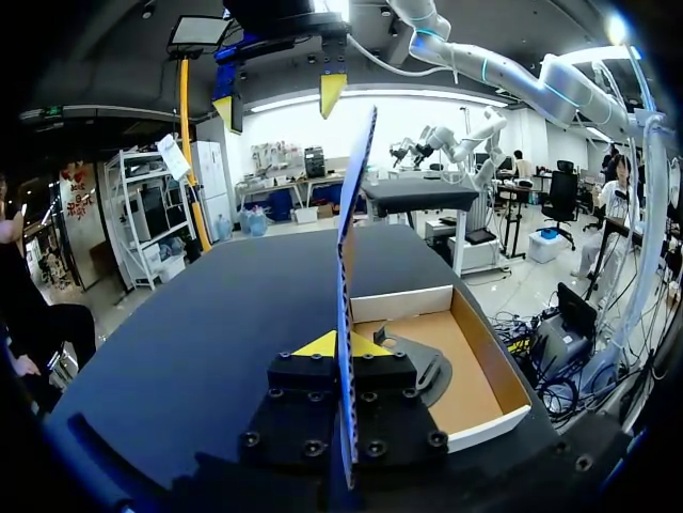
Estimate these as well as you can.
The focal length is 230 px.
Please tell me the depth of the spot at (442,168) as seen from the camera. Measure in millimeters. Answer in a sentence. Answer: The distance between the lens and the spot at (442,168) is 3783 mm.
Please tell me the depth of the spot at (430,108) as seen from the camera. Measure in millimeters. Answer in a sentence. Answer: The distance between the lens and the spot at (430,108) is 4037 mm.
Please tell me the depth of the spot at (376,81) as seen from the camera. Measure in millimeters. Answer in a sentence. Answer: The distance between the lens and the spot at (376,81) is 3660 mm.
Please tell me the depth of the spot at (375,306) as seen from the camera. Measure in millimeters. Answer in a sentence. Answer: The distance between the lens and the spot at (375,306) is 276 mm.
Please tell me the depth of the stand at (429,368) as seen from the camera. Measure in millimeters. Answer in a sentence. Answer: The distance between the lens and the stand at (429,368) is 170 mm.
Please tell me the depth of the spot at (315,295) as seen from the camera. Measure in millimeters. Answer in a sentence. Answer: The distance between the lens and the spot at (315,295) is 361 mm.
